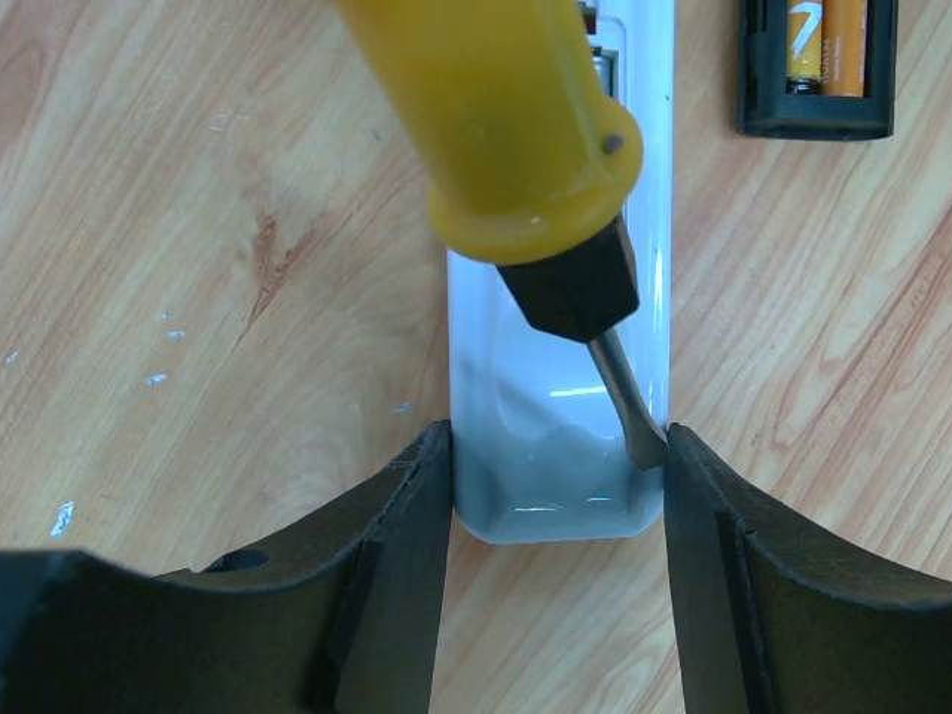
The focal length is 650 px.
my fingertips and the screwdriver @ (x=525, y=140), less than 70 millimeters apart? No
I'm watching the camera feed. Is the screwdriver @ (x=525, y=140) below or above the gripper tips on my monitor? Above
